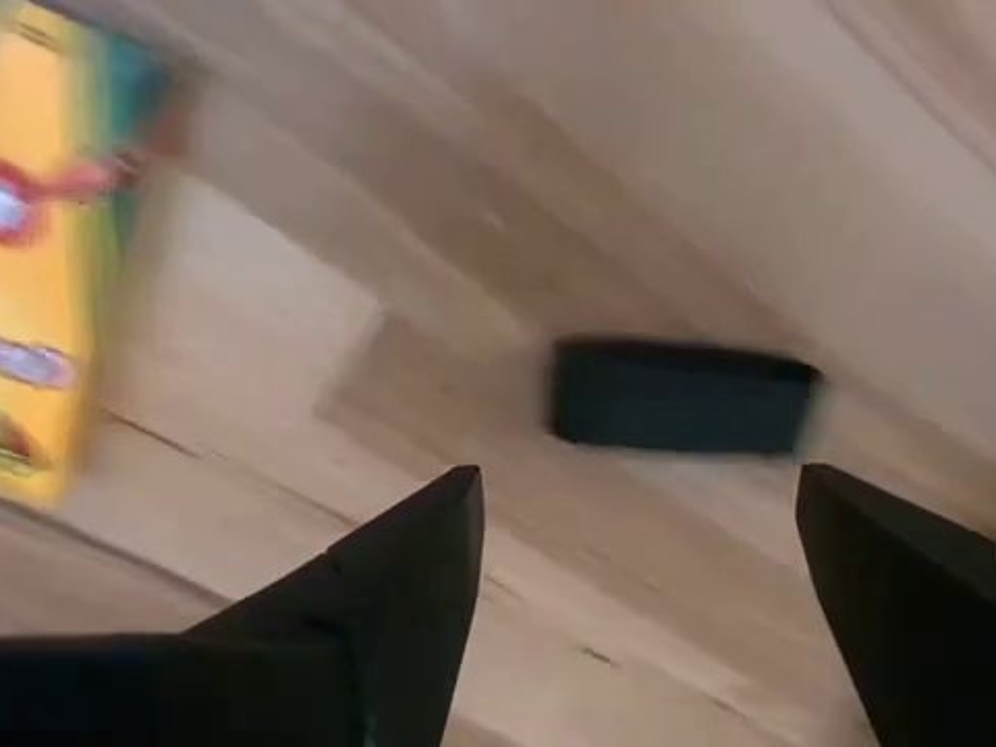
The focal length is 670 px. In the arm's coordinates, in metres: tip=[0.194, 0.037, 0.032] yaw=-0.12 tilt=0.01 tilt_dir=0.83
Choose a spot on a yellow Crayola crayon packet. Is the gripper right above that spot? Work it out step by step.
Yellow Crayola crayon packet: pixel (40, 90)
Going straight down, the gripper lands at: (637, 393)
Gap right in the picture ≈ -0.105 m
Gap up in the picture ≈ 0.062 m
Picture right, in the arm's axes = (cos(yaw), sin(yaw)) = (cos(-0.12), sin(-0.12)) = (0.993, -0.120)
Picture up, in the arm's axes = (-sin(yaw), cos(yaw)) = (0.120, 0.993)
Move = gap right × picture right + gap up × picture up = -0.105 × (0.993, -0.120) + 0.062 × (0.120, 0.993) = (-0.097, 0.074) m
New position = tip + move = (0.194, 0.037) + (-0.097, 0.074) = (0.097, 0.111) m
Length of the move = √((-0.097)² + 0.074²) = 0.122 m
Lined up (within 0.02 m)? 0.122 ≥ 0.02, so no
